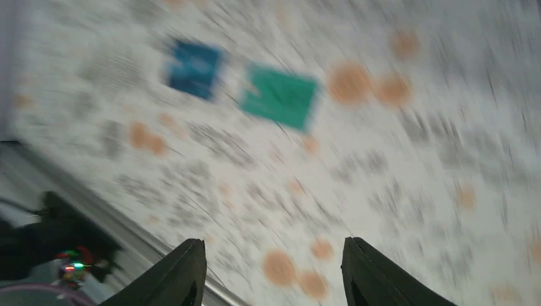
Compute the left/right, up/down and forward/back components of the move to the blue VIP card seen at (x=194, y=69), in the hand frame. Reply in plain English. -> Measured from the fingertips in the gripper frame, the blue VIP card seen at (x=194, y=69) lies 10.4 cm left, 2.3 cm up and 27.2 cm forward.
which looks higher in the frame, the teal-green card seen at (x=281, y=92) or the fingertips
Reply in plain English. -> The teal-green card seen at (x=281, y=92) is higher in the frame.
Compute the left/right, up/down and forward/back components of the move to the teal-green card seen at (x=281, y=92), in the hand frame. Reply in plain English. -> Measured from the fingertips in the gripper frame, the teal-green card seen at (x=281, y=92) lies 0.2 cm right, 0.8 cm up and 21.5 cm forward.
